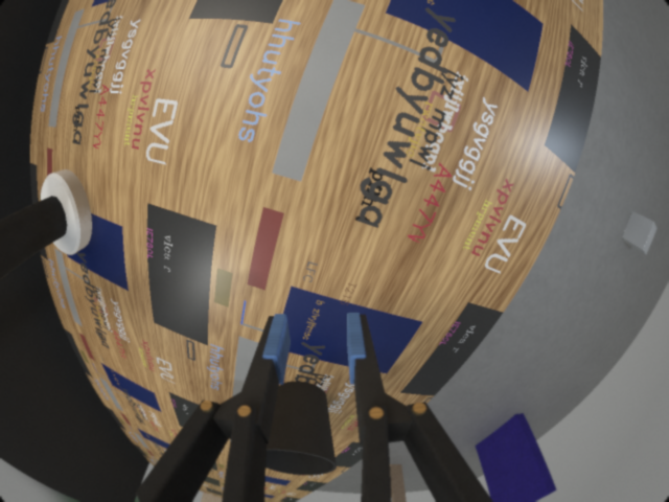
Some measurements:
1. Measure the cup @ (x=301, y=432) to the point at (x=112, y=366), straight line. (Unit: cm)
Roughly 34.4 centimeters in a straight line.
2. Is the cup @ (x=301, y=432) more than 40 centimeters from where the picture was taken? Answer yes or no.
No.
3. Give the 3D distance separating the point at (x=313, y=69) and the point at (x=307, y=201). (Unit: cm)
I get 8.8 centimeters.
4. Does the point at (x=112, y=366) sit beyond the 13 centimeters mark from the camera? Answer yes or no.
Yes.
